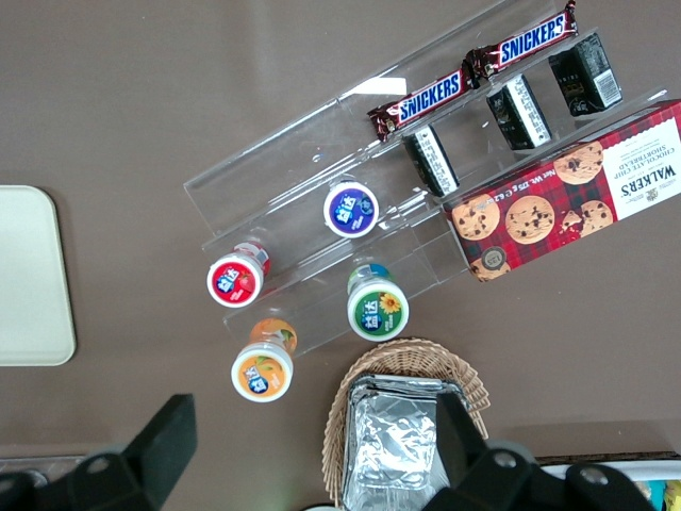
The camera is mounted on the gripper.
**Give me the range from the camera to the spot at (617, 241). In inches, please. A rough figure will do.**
~23 in

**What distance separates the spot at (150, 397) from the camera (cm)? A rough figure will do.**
~64 cm

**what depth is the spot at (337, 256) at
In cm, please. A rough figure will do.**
~56 cm

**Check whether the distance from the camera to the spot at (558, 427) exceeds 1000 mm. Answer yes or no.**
No

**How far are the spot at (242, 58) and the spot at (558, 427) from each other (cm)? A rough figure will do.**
~70 cm

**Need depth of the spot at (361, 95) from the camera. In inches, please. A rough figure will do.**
~21 in

